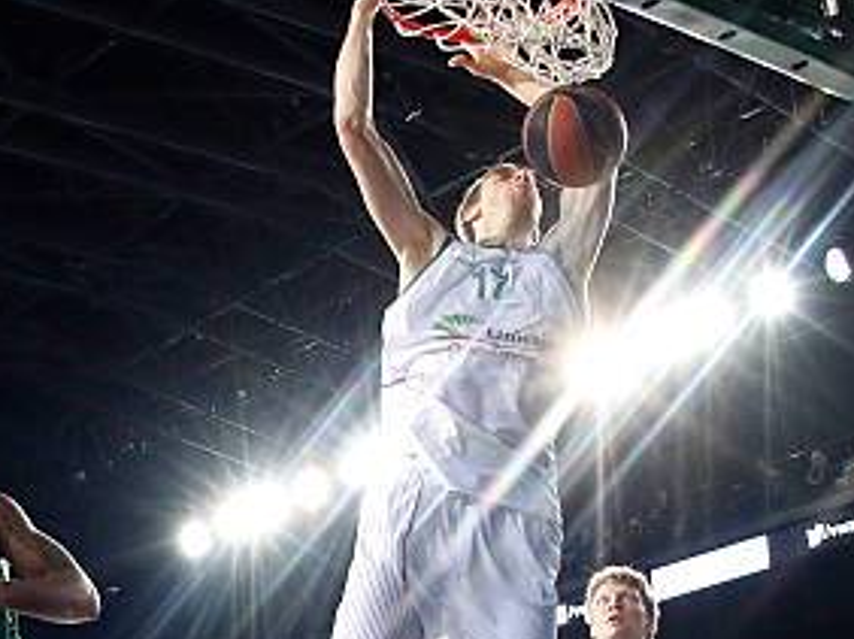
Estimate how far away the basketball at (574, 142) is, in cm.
524.6
